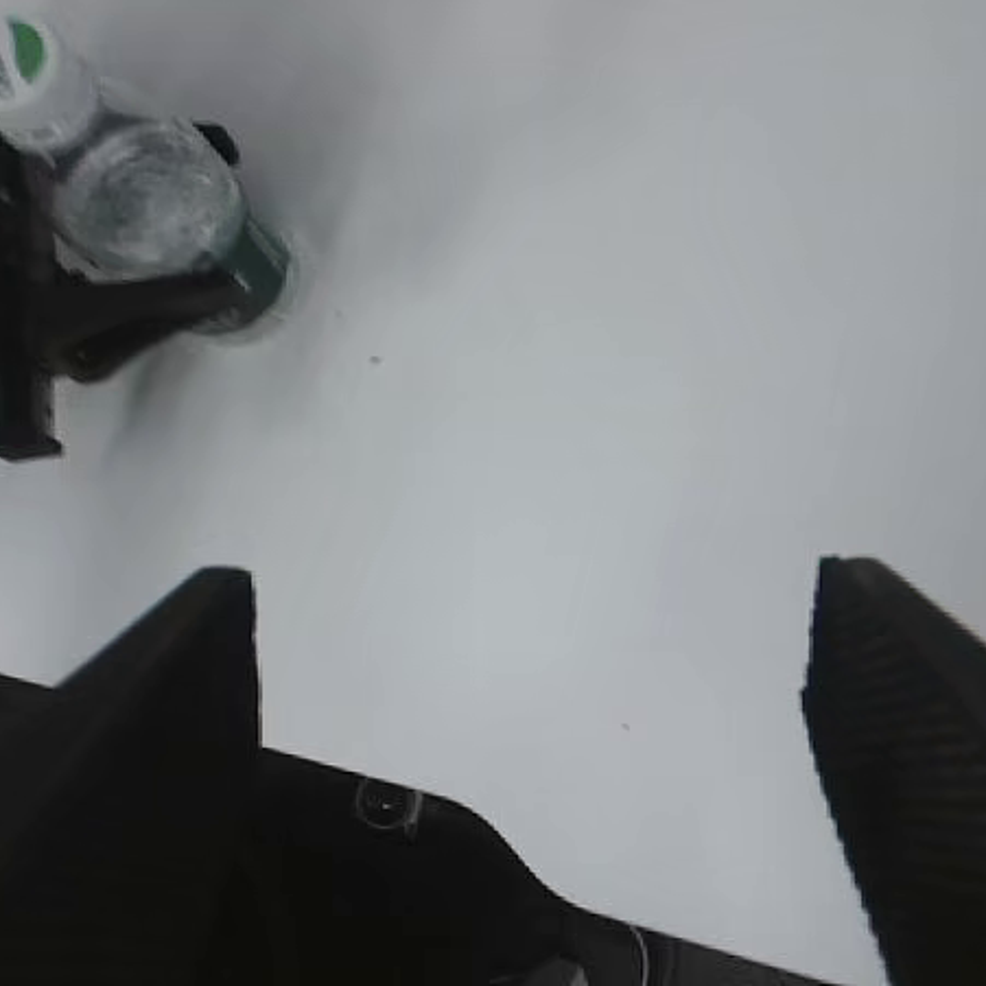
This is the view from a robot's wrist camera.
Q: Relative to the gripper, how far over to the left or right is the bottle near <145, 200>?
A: Left by 5.0 inches.
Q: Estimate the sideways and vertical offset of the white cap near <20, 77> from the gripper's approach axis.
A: Left by 5.6 inches, then up by 1.4 inches.
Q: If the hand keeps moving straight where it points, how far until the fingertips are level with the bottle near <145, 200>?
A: About 10.4 inches.
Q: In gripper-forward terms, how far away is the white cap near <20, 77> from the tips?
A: About 8.9 inches.
